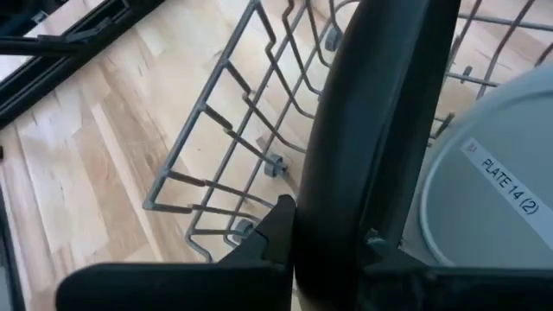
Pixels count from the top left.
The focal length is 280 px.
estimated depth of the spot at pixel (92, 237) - 367 millimetres
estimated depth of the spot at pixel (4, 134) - 479 millimetres
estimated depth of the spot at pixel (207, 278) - 35 millimetres
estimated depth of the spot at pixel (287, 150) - 334 millimetres
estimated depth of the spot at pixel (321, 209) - 71 millimetres
